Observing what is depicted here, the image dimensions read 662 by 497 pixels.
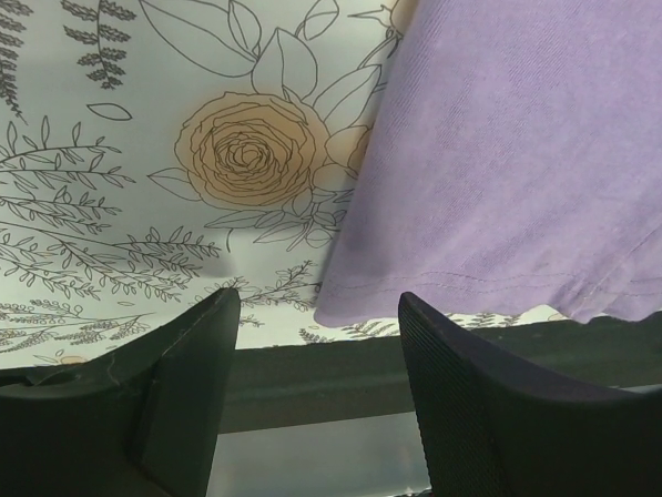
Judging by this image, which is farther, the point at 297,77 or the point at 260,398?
the point at 260,398

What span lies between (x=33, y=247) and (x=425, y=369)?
4.76 inches

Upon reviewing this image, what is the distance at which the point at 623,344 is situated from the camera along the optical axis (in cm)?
28.0

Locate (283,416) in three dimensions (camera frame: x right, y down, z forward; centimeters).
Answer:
(-3.2, 11.2, 29.0)

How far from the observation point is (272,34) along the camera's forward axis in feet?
0.302

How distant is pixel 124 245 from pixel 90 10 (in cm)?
7.3

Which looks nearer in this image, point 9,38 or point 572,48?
point 9,38

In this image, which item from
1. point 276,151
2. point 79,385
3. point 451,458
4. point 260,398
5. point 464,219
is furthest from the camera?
point 260,398

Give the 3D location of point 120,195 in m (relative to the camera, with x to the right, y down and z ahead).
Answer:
(-0.059, -0.015, 0.120)

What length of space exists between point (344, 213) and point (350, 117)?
3.6cm

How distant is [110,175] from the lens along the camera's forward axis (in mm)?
114

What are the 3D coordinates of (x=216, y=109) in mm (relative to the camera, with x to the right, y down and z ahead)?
(-28, -34, 104)

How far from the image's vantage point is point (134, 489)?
0.072 metres

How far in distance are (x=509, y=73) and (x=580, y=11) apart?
19mm

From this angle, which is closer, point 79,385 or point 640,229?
point 79,385

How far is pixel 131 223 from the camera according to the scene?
129mm

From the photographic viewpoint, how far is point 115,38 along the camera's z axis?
0.087 meters

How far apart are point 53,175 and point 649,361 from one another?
377 mm

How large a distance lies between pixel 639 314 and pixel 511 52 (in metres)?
0.151

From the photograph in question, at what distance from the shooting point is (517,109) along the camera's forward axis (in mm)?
118

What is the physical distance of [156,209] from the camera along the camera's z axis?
0.126m

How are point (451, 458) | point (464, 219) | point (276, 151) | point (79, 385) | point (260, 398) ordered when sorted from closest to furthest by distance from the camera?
point (79, 385) < point (451, 458) < point (276, 151) < point (464, 219) < point (260, 398)

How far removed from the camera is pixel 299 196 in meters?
0.132
